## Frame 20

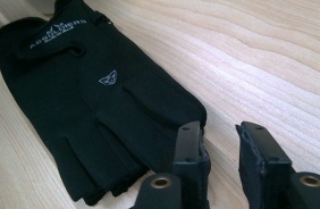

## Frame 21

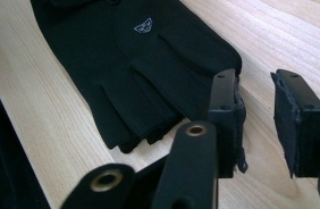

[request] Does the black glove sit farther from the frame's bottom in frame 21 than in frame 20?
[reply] yes
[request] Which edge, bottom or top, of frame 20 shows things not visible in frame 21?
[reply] top
